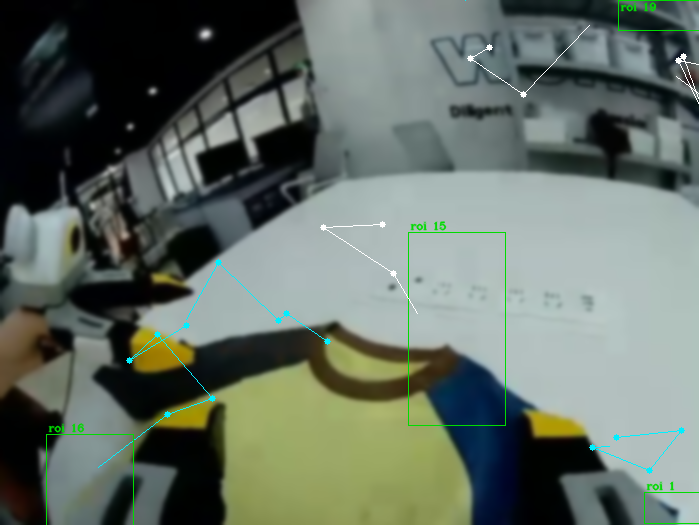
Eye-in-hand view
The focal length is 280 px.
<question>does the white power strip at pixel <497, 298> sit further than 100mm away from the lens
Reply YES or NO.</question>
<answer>YES</answer>
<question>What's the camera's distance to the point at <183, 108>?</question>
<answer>Measured from the camera, the point at <183, 108> is 3941mm away.</answer>
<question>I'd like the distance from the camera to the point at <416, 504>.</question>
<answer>In this image, the depth of the point at <416, 504> is roughly 119mm.</answer>
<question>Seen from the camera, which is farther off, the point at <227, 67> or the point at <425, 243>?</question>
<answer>Comparing how far the point at <227, 67> and the point at <425, 243> are from the camera, the farther is the point at <227, 67>.</answer>
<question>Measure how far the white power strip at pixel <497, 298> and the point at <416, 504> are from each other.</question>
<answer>The distance from the white power strip at pixel <497, 298> to the point at <416, 504> is 217mm.</answer>
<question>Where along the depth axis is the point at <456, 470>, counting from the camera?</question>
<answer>Looking through the camera, the point at <456, 470> is about 129mm away.</answer>
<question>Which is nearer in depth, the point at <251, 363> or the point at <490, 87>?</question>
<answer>Of the point at <251, 363> and the point at <490, 87>, the shallower in depth is the point at <251, 363>.</answer>
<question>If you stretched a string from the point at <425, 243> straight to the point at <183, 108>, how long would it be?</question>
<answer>From the point at <425, 243> to the point at <183, 108> it is 5515mm.</answer>
